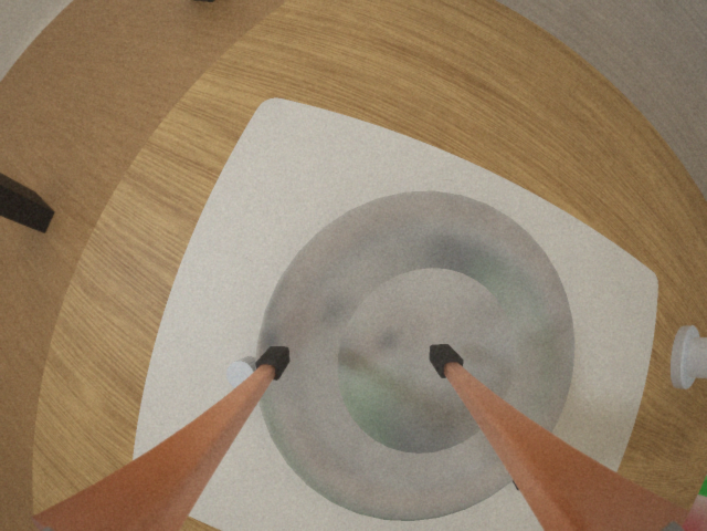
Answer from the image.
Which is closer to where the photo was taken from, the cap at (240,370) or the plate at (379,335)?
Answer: The cap
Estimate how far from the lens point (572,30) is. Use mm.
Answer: About 265 mm
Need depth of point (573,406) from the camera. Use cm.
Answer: About 19.9 cm
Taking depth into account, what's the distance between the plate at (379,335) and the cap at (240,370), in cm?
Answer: About 9.1 cm
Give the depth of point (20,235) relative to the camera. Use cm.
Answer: About 94.3 cm
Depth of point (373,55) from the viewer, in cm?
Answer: About 24.2 cm
